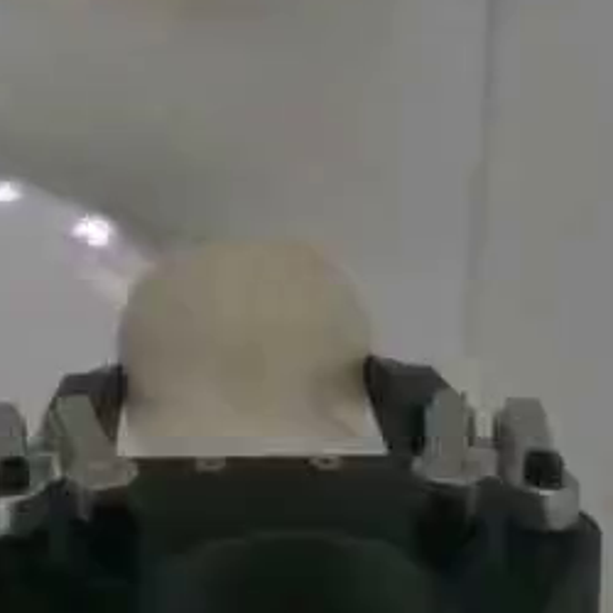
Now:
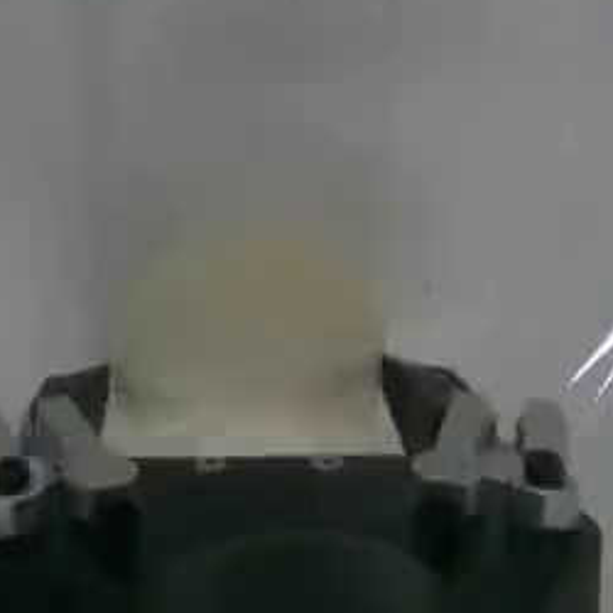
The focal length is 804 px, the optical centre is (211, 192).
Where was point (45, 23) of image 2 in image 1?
out of view
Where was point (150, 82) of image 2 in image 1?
out of view
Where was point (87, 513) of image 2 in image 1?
on the gripper
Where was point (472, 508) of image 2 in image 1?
on the gripper
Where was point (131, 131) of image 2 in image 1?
out of view
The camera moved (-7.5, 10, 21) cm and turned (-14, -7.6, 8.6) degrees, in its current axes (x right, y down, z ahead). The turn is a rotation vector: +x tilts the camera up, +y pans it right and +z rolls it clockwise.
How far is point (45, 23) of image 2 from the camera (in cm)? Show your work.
Match in image 1: out of view, so can't triangulate
Depth ≈ 21.3 cm
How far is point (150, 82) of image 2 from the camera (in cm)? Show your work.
Match in image 1: out of view, so can't triangulate
Depth ≈ 22.2 cm
